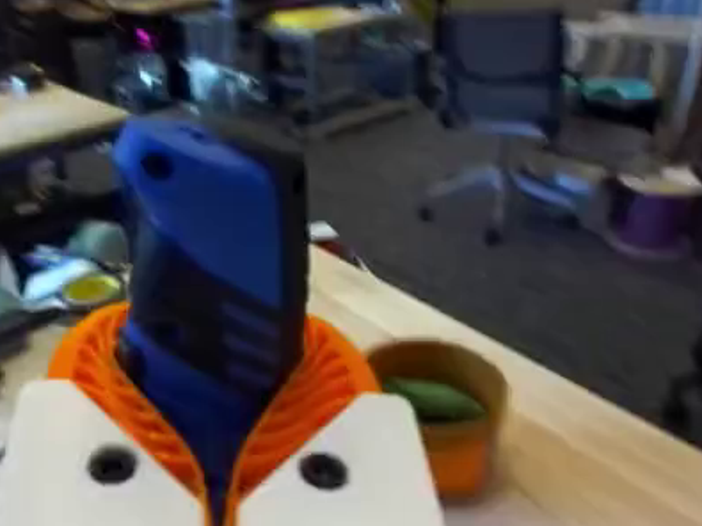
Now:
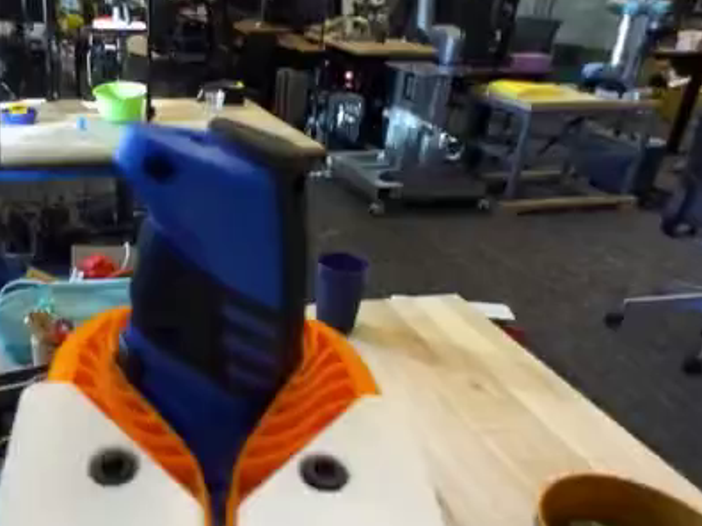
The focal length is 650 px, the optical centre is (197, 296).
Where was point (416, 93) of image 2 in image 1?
[207, 41]
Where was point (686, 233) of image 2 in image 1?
[461, 123]
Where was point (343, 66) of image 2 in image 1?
[133, 28]
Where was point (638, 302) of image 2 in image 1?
[438, 192]
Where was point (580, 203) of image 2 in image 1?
[375, 114]
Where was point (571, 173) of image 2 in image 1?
[362, 88]
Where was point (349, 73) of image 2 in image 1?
[140, 34]
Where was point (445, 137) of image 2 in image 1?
[247, 79]
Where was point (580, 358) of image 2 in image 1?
[403, 251]
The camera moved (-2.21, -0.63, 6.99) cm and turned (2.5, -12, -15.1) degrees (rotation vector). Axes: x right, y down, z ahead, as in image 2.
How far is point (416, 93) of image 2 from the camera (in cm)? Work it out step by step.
Match in image 1: (207, 41)
Lens distortion: small
Without the rotation = (207, 41) rotated by (-2.5, 12, 15.1) degrees = (408, 94)
Disparity in x = 408 - 416 = -8 px, too small to triangulate
Depth by eye: about 469.8 cm
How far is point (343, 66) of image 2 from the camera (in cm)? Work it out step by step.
Match in image 1: (133, 28)
Lens distortion: small
Without the rotation = (133, 28) rotated by (-2.5, 12, 15.1) degrees = (336, 68)
Disparity in x = 336 - 343 = -7 px, too small to triangulate
Depth by eye: about 523.4 cm
